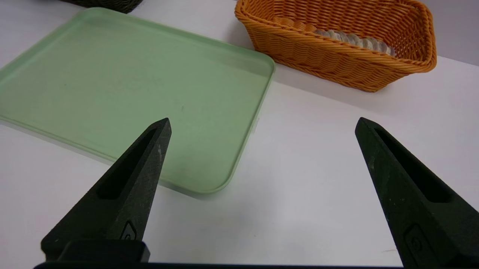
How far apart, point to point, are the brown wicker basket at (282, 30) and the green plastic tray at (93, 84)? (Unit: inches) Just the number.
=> 11.4
